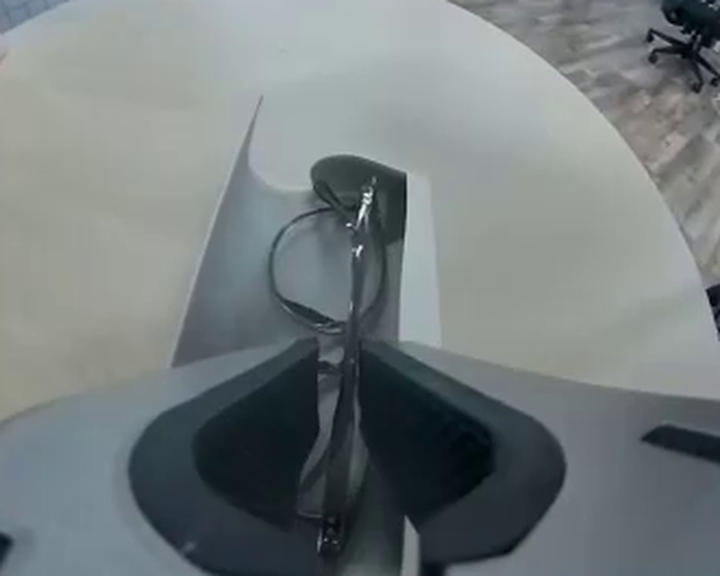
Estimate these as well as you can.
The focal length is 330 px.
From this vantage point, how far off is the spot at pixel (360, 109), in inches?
It's roughly 7.7 in from the lens.
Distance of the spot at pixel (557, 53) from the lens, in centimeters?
It's 143.8 cm away.
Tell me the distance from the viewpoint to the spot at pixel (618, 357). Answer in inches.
The camera is 5.5 in from the spot at pixel (618, 357).
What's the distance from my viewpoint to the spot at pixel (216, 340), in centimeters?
Maybe 14.2 cm.
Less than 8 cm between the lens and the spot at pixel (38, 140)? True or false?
false
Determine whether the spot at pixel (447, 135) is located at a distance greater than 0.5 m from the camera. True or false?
false
